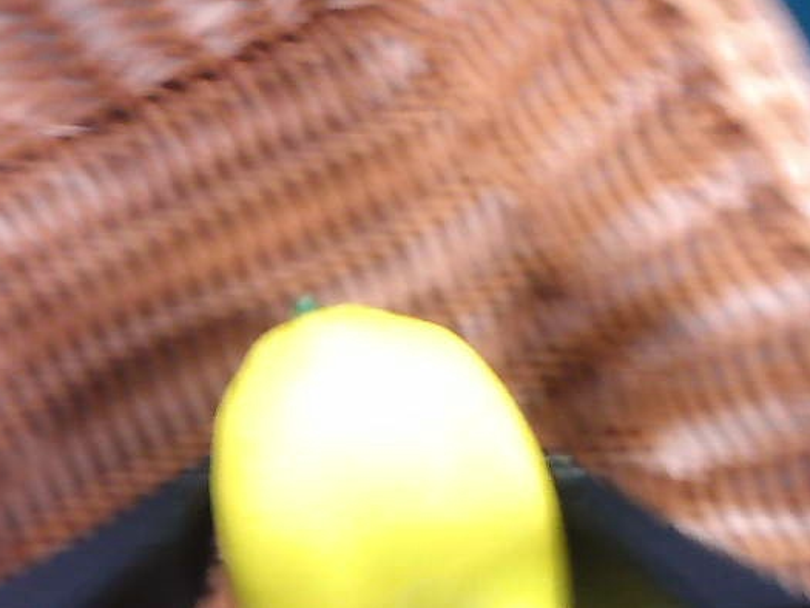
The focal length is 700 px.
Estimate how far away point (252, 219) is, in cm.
15.9
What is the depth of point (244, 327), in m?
0.157
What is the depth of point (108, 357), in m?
0.156
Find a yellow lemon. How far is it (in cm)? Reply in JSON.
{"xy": [386, 502], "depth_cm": 9.7}
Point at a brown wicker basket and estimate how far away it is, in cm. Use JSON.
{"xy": [108, 193], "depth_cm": 15.8}
